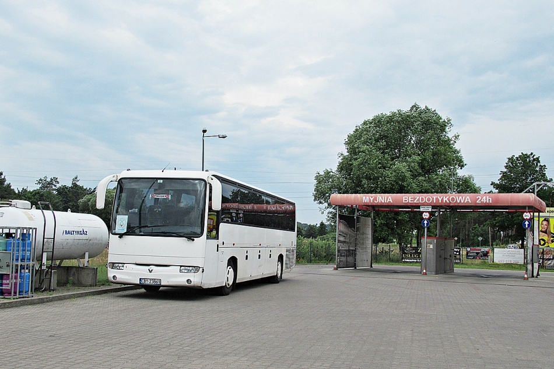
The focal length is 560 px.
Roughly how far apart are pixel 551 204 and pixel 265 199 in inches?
2503

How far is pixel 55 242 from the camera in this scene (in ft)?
48.9

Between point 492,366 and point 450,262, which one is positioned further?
point 450,262

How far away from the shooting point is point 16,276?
1233 cm

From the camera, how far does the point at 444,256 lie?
29875 millimetres

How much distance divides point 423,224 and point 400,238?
19.3 metres

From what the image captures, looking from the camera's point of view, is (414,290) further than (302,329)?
Yes

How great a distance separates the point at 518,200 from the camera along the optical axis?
26.2m

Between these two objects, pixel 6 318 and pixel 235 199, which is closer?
pixel 6 318

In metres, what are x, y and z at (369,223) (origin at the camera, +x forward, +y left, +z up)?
(33.25, -5.49, -2.32)

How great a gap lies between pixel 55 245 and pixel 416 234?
137 feet

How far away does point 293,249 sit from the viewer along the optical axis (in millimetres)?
23250

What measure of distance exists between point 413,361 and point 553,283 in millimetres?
20945

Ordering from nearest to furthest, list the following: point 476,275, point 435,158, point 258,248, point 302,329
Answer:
1. point 302,329
2. point 258,248
3. point 476,275
4. point 435,158

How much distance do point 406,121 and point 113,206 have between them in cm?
3756

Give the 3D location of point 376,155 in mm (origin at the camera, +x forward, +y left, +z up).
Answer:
(45656, -8108, 2378)

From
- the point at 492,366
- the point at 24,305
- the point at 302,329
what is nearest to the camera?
the point at 492,366

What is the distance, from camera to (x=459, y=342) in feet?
29.4

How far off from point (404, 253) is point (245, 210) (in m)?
32.1

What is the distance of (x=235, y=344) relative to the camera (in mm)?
8211

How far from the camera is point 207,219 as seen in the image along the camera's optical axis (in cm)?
1373

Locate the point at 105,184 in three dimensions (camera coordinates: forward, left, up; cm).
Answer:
(1364, 418, 0)

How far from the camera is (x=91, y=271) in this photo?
15445mm
